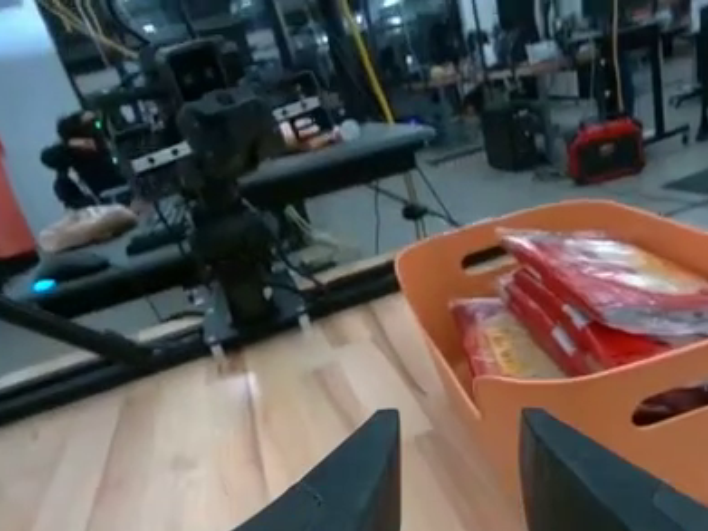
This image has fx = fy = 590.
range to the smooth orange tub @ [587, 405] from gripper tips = 168 millimetres
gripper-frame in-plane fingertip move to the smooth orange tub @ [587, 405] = right 69 millimetres / down 68 millimetres
